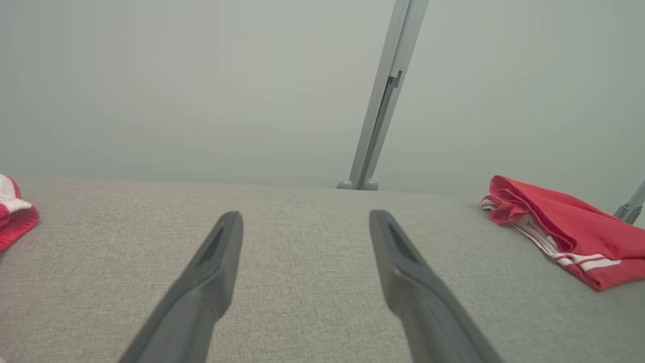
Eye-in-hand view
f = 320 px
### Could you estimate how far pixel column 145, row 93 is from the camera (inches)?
Roughly 22.7 in from the viewpoint.

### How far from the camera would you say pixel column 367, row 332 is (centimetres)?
Estimated at 22.9 cm.

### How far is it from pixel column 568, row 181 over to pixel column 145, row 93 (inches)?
approx 45.4 in

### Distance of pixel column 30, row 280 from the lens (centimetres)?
That's 21.8 cm.

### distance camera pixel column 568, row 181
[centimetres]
About 97.5 cm from the camera.

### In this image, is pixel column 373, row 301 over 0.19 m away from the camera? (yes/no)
yes

